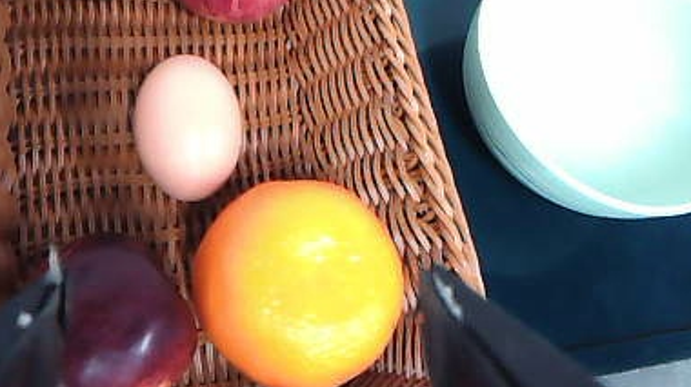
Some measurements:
1. Sliding the basket at (24, 73) straight sideways out of the frame, which way is the longer trip, left or right?
Right.
2. To centre the egg at (186, 115) in view, should the wrist camera pan right or left?
Left.
